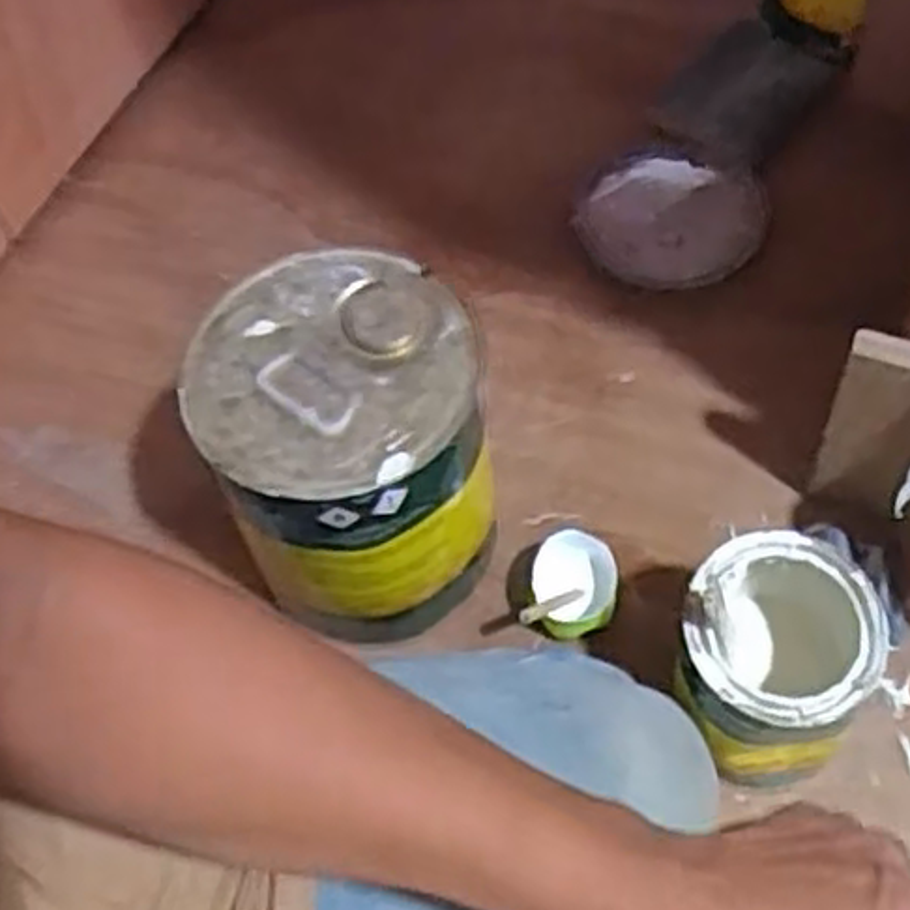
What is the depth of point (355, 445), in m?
0.659
